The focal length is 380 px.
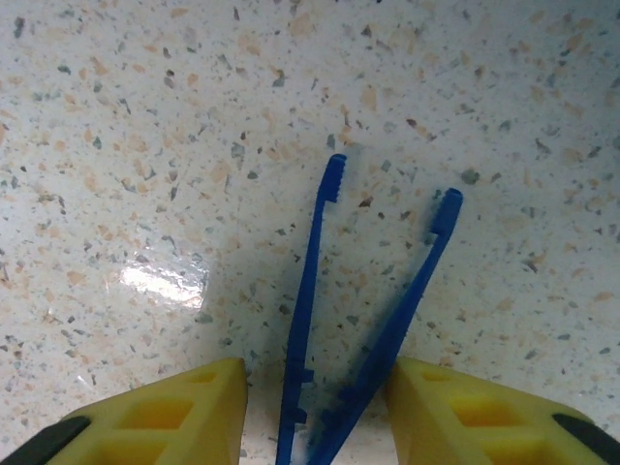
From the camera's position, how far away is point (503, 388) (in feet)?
0.23

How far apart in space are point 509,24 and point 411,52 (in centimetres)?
2.0

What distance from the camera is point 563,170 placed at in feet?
0.26

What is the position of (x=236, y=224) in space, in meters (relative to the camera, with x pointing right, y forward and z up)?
(-0.017, 0.088, 0.003)

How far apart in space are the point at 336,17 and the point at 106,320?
8.9cm

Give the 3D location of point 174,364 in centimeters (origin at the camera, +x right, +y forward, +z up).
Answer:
(-3.5, 9.6, -3.3)

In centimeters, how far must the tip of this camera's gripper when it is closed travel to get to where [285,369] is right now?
0.8

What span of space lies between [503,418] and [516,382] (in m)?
0.03

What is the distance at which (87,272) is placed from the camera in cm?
9.3

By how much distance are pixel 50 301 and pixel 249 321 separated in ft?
0.17

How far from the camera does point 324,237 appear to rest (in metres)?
0.09

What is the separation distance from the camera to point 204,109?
8.3 cm

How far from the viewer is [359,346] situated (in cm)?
9.1

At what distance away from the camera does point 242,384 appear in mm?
89

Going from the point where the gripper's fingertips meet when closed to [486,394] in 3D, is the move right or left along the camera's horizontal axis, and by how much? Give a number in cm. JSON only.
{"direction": "right", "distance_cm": 3.1}

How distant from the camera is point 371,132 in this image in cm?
8.1

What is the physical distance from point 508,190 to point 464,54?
0.03 meters

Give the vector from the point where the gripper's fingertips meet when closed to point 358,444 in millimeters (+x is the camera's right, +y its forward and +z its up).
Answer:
(11, 3, -18)

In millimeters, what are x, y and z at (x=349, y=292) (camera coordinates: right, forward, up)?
(9, 88, -13)

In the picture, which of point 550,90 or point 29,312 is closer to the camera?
point 550,90

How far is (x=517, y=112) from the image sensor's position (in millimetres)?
78

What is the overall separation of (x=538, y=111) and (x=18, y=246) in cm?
12.4

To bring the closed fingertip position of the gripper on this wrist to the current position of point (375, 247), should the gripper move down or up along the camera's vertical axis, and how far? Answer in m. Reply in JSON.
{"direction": "up", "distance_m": 0.032}
